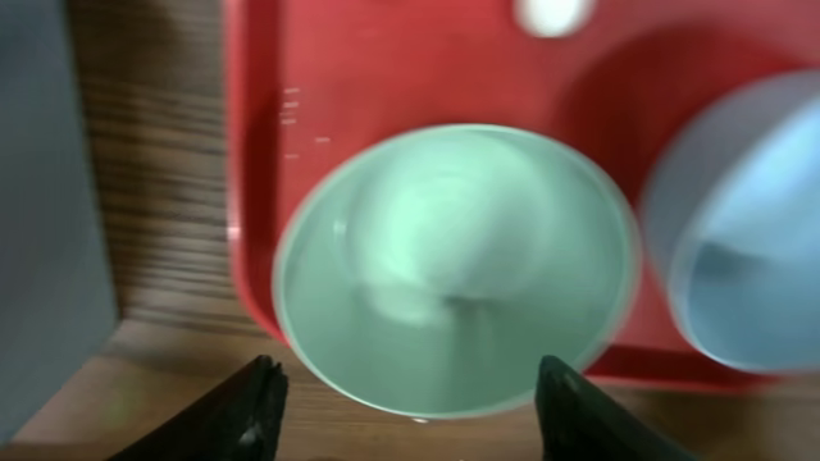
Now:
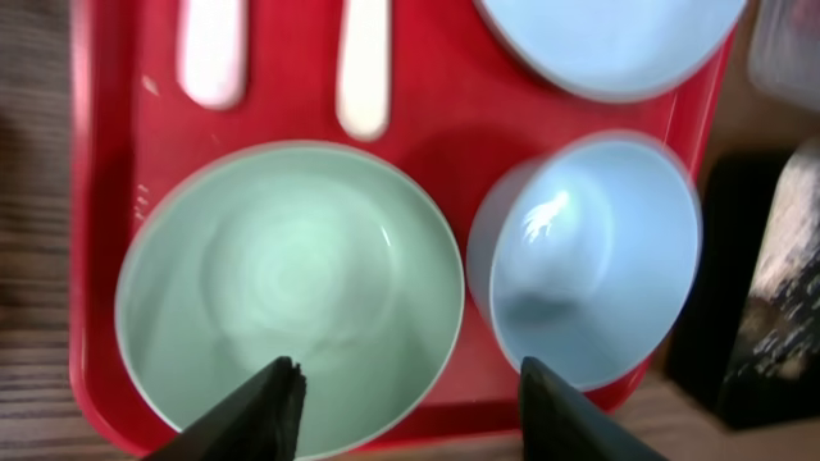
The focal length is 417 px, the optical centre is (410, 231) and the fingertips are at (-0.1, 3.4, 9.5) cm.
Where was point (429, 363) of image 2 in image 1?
[579, 329]
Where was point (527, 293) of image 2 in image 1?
[708, 244]
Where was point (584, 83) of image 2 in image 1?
out of view
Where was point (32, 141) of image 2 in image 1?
[184, 33]
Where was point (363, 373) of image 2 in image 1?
[495, 330]
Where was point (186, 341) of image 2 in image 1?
[326, 285]
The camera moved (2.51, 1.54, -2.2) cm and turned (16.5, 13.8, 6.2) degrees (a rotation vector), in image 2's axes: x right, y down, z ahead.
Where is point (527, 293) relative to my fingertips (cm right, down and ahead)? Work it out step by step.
In image 1: (708, 244)
Lens distortion: small
Corrected for the turn = (708, 244) rotated by (-16.5, -13.8, -6.2) degrees = (590, 334)
Shift in x = 590 - 527 = 63 px
Pixels from centre = 590 - 410 = 180 px
Depth = (focal length · move right - pixels from centre · move ahead) / shift = (417 · 2.51 - 180 · (-2.2)) / 63 = (1046.67 - (-396)) / 63 = 1442.67 / 63 = 22.9 cm
Right of the camera = (x - centre x) · depth / focal length = (527 - 410) · 22.9 / 417 = 6.4 cm
Down from the camera = (y - centre y) · depth / focal length = (293 - 231) · 22.9 / 417 = 3.4 cm
Offset = (right, down, depth) - fingertips = (6.4, 3.4, 22.9) - (-0.1, 3.4, 9.5) = (6.5, 0.0, 13.4) cm
Would the fingertips close on that exact spot? no
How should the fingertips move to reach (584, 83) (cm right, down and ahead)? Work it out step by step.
In image 1: out of view, so can't triangulate
Estimated depth ≈ 20.4 cm
Right of the camera = (x - centre x) · depth / focal length = (584 - 410) · 20.4 / 417 = 8.5 cm
Down from the camera = (y - centre y) · depth / focal length = (83 - 231) · 20.4 / 417 = -7.2 cm
Offset = (right, down, depth) - fingertips = (8.5, -7.2, 20.4) - (-0.1, 3.4, 9.5) = (8.6, -10.6, 10.9) cm
Would the fingertips close on that exact spot? no
